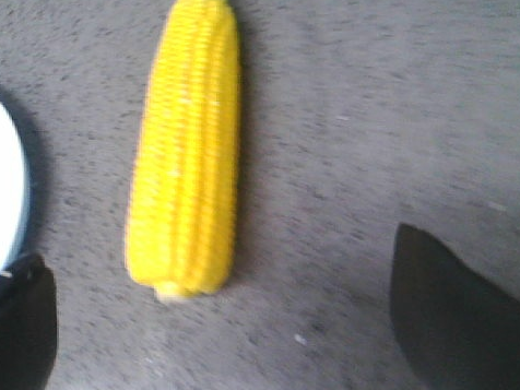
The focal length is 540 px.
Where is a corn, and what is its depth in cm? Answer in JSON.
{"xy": [179, 236], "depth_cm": 23.5}
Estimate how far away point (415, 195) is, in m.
0.265
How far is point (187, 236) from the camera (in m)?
0.235
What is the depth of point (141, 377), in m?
0.261
